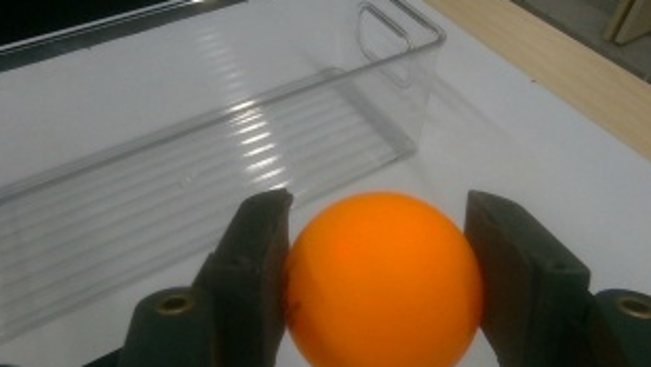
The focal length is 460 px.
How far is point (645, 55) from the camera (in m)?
1.475
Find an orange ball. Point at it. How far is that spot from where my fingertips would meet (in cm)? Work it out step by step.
Where the fingertips would meet: pixel (370, 220), depth ≈ 11.2 cm
Orange ball: pixel (382, 273), depth ≈ 7.2 cm
Ahead = object depth - fingertip depth = 7.2 - 11.2 = -4.0 cm
Right of the fingertips ≈ -0.1 cm
Down from the fingertips ≈ 0.6 cm
Total distance = √(ahead² + right² + down²) = √((-4.0)² + (-0.1)² + 0.6²) = 4.0 cm
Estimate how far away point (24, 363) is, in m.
0.189
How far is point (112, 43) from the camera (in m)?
0.227
